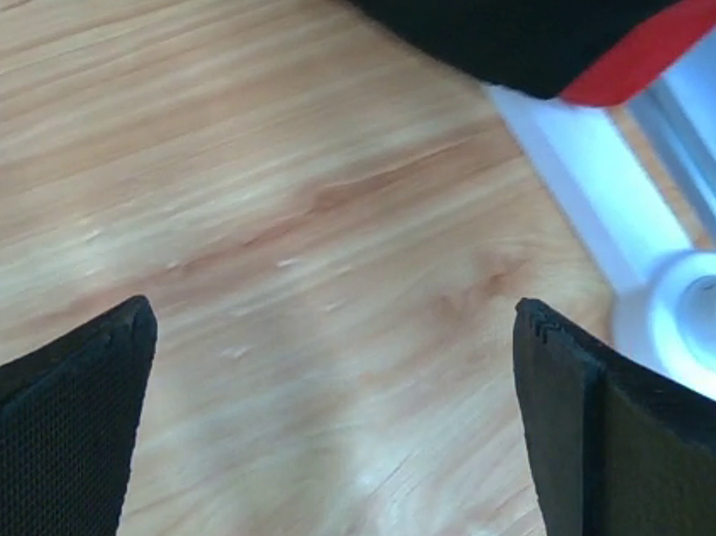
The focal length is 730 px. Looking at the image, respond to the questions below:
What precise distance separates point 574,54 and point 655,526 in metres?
0.19

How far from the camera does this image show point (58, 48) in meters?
0.26

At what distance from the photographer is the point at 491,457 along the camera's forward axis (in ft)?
0.85

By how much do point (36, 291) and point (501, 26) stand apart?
17.7 centimetres

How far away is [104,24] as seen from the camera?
0.27 m

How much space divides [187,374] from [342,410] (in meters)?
0.05

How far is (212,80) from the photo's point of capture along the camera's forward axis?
0.890 feet

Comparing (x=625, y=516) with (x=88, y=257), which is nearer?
(x=625, y=516)

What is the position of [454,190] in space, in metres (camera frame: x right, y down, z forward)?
(0.038, -0.031, 0.284)

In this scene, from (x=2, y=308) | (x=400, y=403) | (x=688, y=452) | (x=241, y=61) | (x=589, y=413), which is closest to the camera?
(x=688, y=452)

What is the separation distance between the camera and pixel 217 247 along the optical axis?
25.4cm

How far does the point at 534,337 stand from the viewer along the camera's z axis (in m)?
0.13

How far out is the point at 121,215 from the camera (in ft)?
0.82

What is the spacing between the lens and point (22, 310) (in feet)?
0.76

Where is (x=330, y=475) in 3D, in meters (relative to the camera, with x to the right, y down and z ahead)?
(-0.009, 0.068, 0.243)

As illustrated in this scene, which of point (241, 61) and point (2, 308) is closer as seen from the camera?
point (2, 308)

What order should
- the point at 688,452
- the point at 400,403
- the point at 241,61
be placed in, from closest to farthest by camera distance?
the point at 688,452 < the point at 400,403 < the point at 241,61

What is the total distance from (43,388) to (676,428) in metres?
0.08

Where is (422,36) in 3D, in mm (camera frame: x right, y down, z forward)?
(24, -87, 269)

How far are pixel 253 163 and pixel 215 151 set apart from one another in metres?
0.01

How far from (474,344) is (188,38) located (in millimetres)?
158

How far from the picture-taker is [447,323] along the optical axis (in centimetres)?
26.8

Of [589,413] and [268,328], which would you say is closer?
[589,413]
